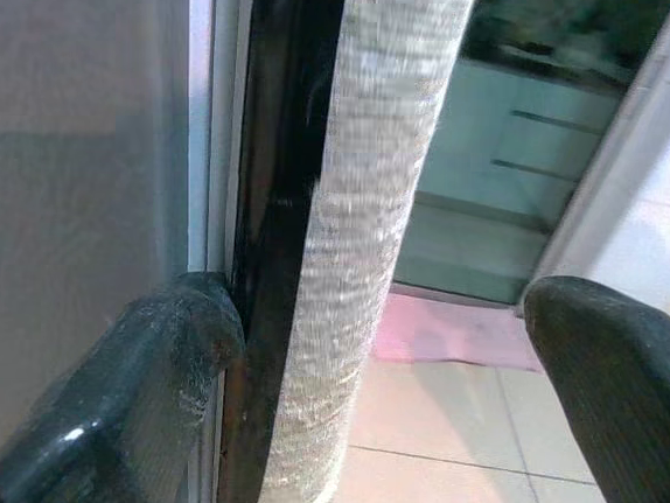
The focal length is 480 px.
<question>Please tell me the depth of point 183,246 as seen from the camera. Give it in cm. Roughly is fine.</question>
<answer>Approximately 10 cm</answer>
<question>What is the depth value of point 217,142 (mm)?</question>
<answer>Approximately 85 mm</answer>
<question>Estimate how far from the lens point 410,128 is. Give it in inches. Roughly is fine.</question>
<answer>Approximately 3 in</answer>
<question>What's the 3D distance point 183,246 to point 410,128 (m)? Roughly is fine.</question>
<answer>Approximately 0.05 m</answer>
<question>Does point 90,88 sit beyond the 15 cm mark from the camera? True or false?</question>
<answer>False</answer>
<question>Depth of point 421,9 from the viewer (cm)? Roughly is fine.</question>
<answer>Approximately 7 cm</answer>
